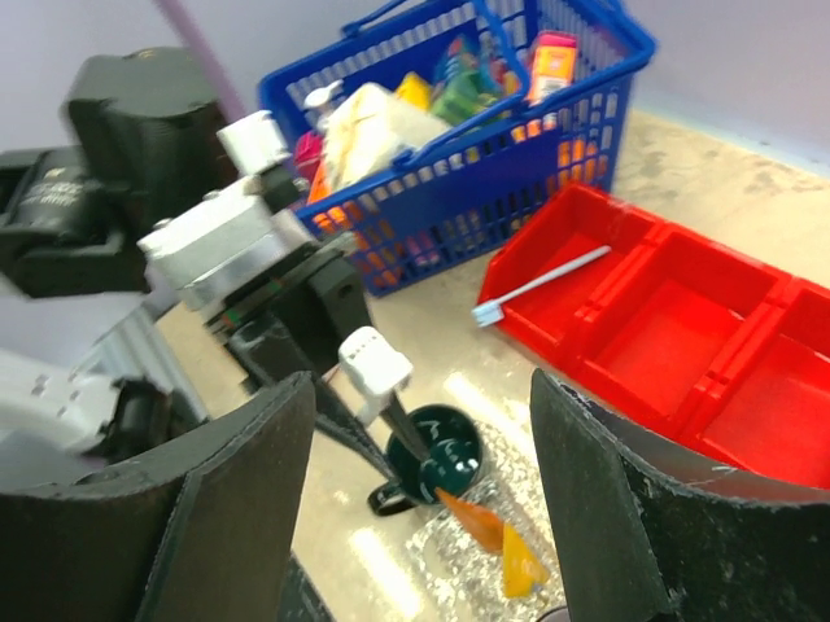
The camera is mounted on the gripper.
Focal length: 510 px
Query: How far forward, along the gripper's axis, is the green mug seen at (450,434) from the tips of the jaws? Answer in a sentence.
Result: The along-axis distance from the fingertips to the green mug seen at (450,434) works out to 151 millimetres.
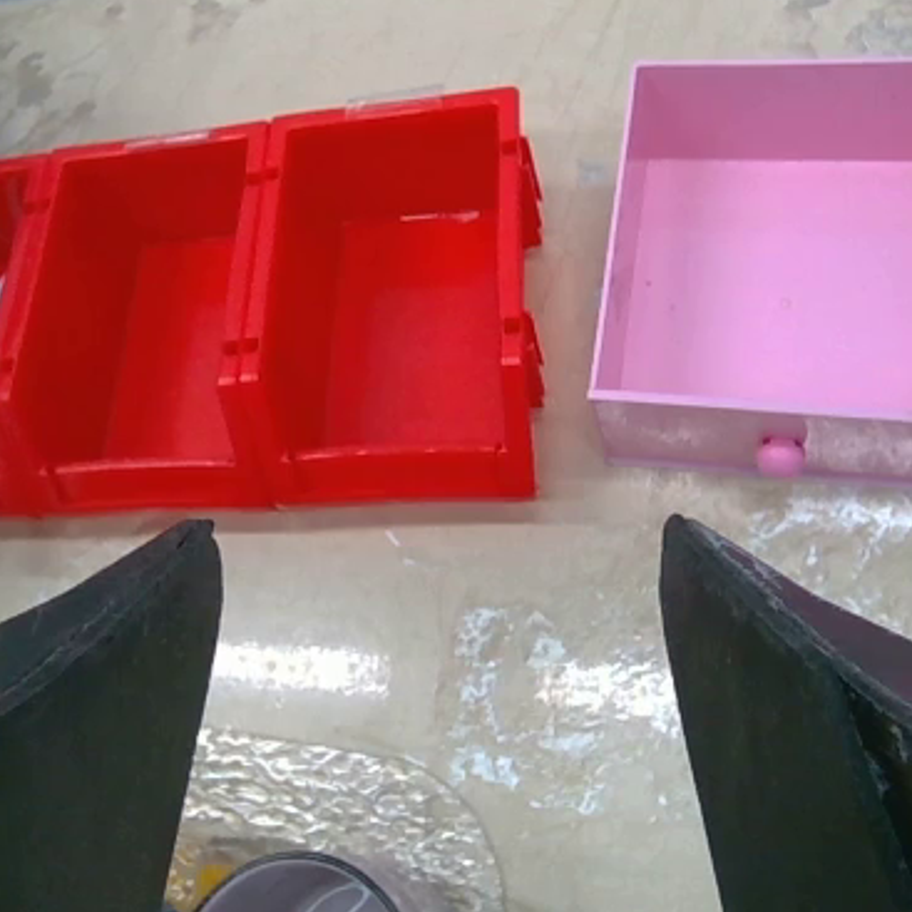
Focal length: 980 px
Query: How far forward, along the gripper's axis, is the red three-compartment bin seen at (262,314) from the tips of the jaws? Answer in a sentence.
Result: The along-axis distance from the fingertips to the red three-compartment bin seen at (262,314) works out to 223 millimetres.
